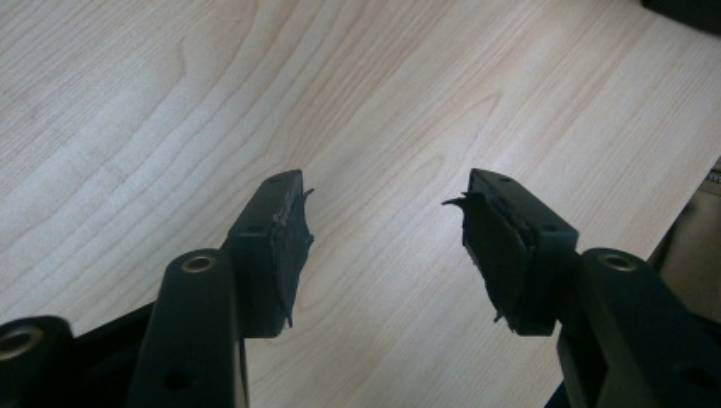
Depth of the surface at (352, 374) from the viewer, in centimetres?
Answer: ~17.6 cm
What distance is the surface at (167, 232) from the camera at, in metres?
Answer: ~0.169 m
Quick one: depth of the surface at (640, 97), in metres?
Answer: ~0.212 m
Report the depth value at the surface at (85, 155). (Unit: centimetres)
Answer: ~16.6 cm
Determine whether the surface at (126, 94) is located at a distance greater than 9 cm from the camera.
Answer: yes
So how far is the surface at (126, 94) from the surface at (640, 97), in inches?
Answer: ~10.8 in
